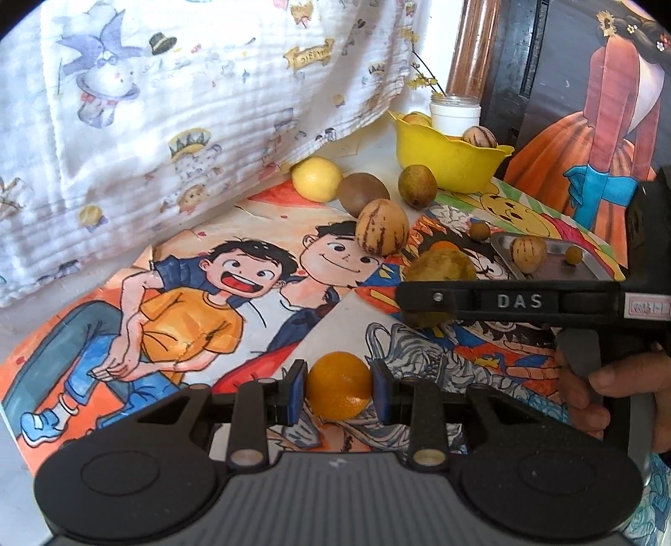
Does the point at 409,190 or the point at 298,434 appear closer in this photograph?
the point at 298,434

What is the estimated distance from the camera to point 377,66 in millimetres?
326

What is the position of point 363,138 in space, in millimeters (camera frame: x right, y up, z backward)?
(41, 244, -456)

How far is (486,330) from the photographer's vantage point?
232 mm

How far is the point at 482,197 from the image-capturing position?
48.5 centimetres

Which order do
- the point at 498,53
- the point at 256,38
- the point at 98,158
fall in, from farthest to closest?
the point at 498,53 → the point at 256,38 → the point at 98,158

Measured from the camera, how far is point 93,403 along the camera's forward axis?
124 millimetres

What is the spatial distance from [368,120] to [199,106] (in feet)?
0.961

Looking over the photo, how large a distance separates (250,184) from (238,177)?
0.091 feet

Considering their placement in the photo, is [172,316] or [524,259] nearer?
[172,316]

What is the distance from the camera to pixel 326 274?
25.6 centimetres

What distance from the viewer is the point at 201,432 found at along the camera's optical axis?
0.244 ft

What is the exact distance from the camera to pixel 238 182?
0.793 feet

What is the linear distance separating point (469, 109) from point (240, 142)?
1.136ft

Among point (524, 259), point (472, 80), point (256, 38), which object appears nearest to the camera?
point (256, 38)

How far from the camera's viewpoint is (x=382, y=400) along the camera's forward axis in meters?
0.107

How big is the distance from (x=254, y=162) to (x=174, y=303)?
0.444 ft

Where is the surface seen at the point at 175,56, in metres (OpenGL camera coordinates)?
(-0.094, 0.134, -0.122)

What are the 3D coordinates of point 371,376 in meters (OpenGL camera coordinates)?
(0.015, -0.038, -0.134)

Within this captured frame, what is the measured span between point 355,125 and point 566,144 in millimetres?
629

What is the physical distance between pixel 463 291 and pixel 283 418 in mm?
106

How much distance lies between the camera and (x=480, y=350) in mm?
212

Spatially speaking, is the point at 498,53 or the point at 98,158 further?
the point at 498,53
